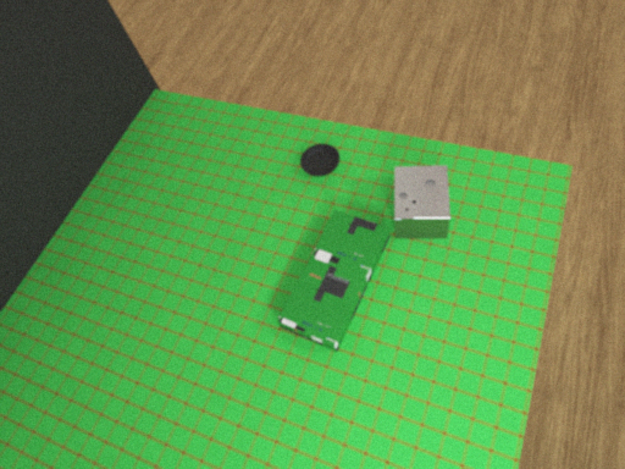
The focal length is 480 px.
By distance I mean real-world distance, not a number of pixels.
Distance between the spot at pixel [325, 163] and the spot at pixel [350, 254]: 21.6 centimetres
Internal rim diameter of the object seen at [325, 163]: 6.6 centimetres
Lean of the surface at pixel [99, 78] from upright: 0 deg
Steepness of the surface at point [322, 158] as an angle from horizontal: 2 deg
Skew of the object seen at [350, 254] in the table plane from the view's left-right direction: 64 deg
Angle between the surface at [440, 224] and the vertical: 1 deg
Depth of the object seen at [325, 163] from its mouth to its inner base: 1.0 centimetres
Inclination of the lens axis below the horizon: 59 deg
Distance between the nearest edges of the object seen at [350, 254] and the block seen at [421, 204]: 0.8 centimetres
